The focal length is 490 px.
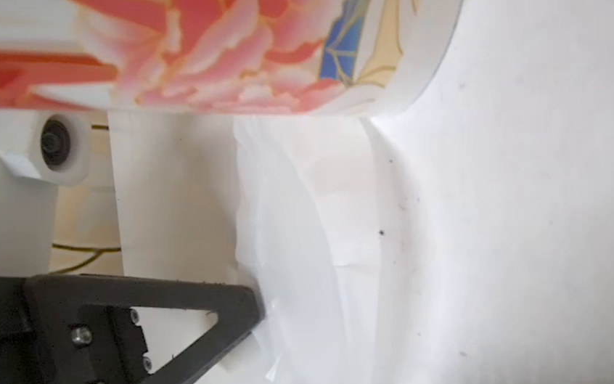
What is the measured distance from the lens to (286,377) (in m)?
0.18

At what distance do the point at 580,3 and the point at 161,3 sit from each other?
0.215ft

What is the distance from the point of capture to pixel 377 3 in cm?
9.9

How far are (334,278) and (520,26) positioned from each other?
8.3 cm

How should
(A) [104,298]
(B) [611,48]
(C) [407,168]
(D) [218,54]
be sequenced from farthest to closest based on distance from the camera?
1. (A) [104,298]
2. (C) [407,168]
3. (D) [218,54]
4. (B) [611,48]

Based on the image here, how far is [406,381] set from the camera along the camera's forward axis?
11.7 cm

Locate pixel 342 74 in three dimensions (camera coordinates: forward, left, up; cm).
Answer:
(10.7, -0.8, 2.2)

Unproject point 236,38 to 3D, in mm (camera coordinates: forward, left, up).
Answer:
(93, 11, 24)

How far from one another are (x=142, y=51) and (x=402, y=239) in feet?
0.21

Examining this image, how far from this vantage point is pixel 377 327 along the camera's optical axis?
0.415 feet

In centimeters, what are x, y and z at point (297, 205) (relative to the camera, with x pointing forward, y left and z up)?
(16.7, 0.1, -0.5)

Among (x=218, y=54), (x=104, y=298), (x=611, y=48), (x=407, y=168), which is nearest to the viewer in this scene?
(x=611, y=48)

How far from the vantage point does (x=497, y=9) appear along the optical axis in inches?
3.69

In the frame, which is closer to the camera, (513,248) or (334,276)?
(513,248)

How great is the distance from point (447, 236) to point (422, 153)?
0.063 feet

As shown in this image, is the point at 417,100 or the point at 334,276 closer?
the point at 417,100

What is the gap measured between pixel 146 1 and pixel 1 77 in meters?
0.02

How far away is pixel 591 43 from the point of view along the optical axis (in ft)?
0.25

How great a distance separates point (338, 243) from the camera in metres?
0.14

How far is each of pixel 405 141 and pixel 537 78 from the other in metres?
0.04

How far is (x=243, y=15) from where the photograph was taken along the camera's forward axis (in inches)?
3.60

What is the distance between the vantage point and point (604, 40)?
0.240ft

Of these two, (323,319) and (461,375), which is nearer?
(461,375)
